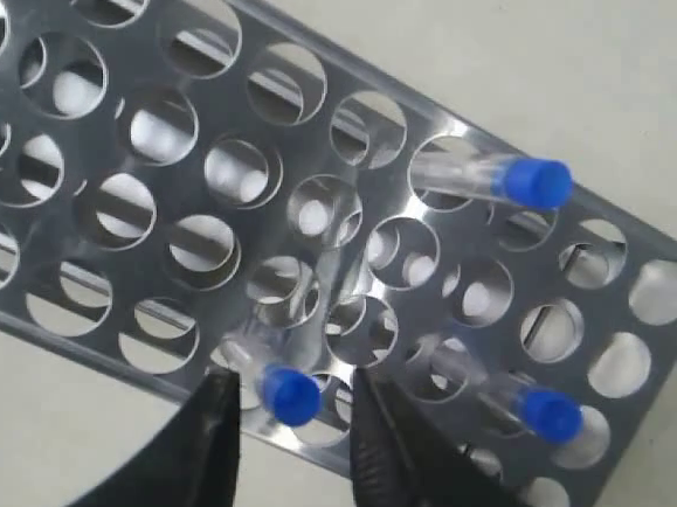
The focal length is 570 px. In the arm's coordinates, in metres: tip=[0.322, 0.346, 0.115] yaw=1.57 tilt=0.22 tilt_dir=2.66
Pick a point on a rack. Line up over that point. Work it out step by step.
Rack: pixel (105, 153)
Going straight down, the gripper lands at: (293, 388)
Error right in the image ≈ -0.047 m
Error up in the image ≈ 0.051 m
Image right, in the arm's axes = (cos(yaw), sin(yaw)) = (cos(1.57), sin(1.57)) = (0.001, 1.000)
Image up, in the arm's axes = (-sin(yaw), cos(yaw)) = (-1.000, 0.001)
Move = error right · image right + error up · image up = -0.047 · (0.001, 1.000) + 0.051 · (-1.000, 0.001) = (-0.051, -0.047) m
New position = tip + move = (0.322, 0.346) + (-0.051, -0.047) = (0.271, 0.299) m
Distance to move = √((-0.051)² + (-0.047)²) = 0.069 m
Already lined up (within 0.02 m)? 0.069 ≥ 0.02, so no
